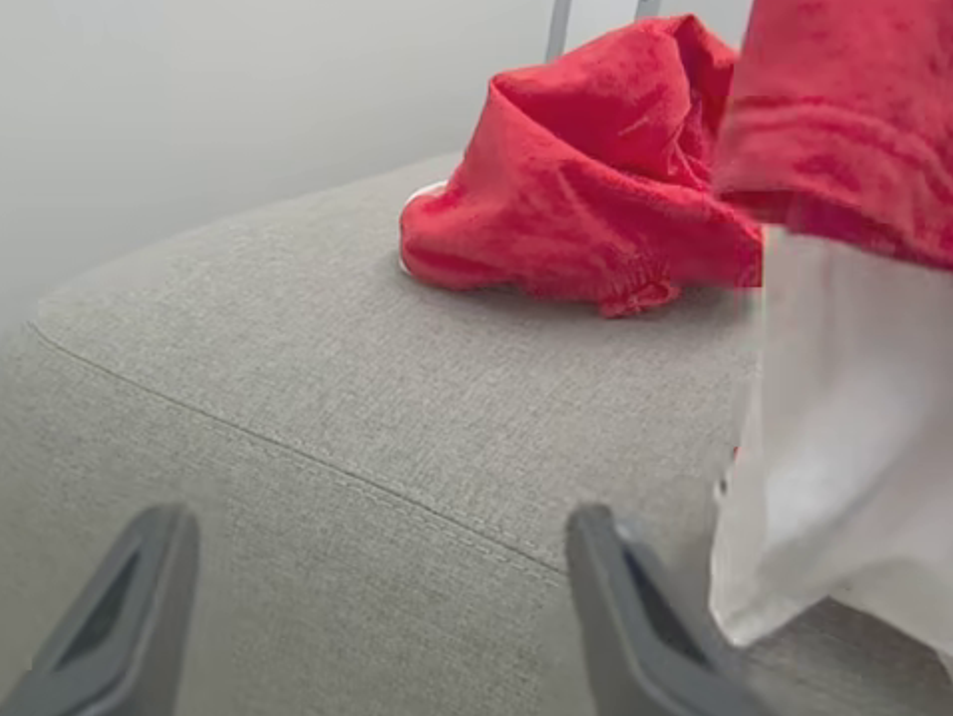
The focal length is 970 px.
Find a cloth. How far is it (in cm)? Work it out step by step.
Location: (579, 218)
Edge pixels: (554, 61), (588, 302)
Size in the image = √((588 − 554)² + (302 − 61)²) = 243 px
Real size ≈ 9.9 cm
Depth = focal length × real size ÷ size in the image = 970 × 9.9 ÷ 243 = 39.5 cm
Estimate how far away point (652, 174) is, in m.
0.393
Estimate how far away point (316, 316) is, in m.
0.419
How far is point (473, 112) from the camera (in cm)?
129.7
